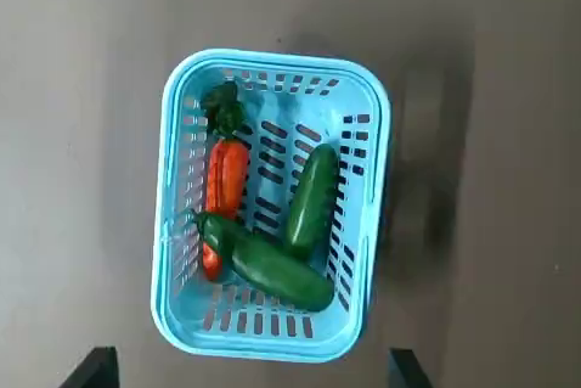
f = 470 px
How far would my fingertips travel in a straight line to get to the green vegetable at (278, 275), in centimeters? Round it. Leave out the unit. 35
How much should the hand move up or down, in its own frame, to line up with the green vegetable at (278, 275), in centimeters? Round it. 8 down
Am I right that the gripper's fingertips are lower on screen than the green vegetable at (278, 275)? yes
